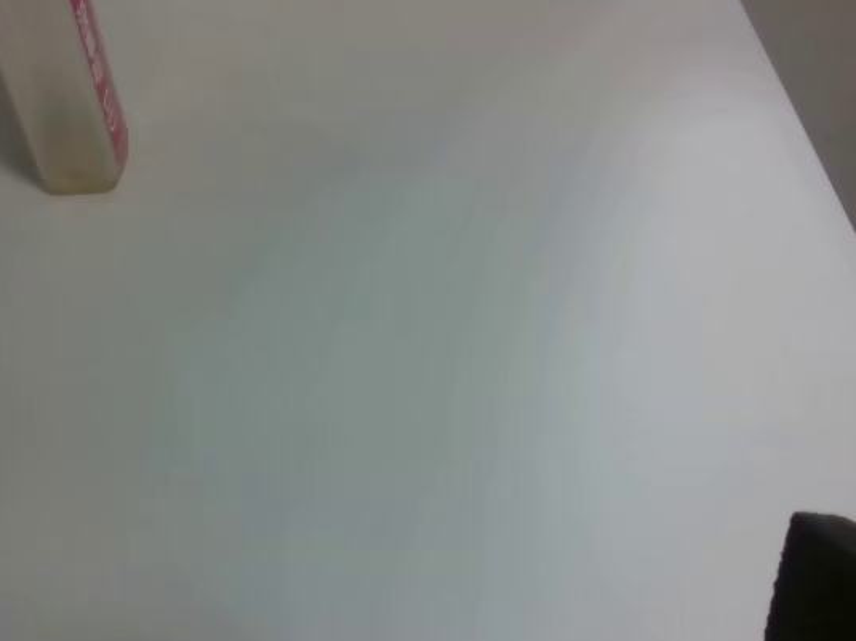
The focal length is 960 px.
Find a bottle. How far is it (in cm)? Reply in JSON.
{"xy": [44, 27], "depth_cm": 42.1}
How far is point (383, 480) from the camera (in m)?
0.384
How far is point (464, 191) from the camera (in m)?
0.491
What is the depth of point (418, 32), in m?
0.578
